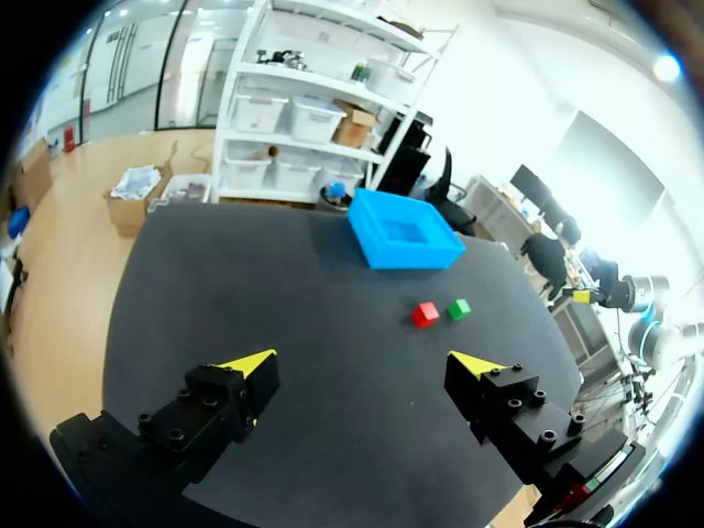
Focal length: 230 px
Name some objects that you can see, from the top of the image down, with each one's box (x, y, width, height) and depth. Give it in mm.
1. white storage bin: [366, 58, 51, 47], 1042 mm
2. white storage bin: [234, 88, 55, 45], 948 mm
3. white storage bin: [290, 96, 56, 47], 1092 mm
4. cardboard box: [333, 99, 43, 49], 1261 mm
5. white metal shelf: [221, 124, 163, 40], 1119 mm
6. white storage bin: [220, 144, 52, 45], 1205 mm
7. black office chair: [425, 148, 51, 89], 1593 mm
8. white storage bin: [274, 151, 47, 42], 1374 mm
9. white storage bin: [316, 156, 47, 39], 1557 mm
10. black computer monitor: [510, 165, 41, 46], 2347 mm
11. white storage bin: [161, 174, 50, 28], 1173 mm
12. blue plastic box: [348, 189, 117, 81], 537 mm
13. green cube: [448, 298, 23, 23], 415 mm
14. red cube: [411, 301, 28, 27], 363 mm

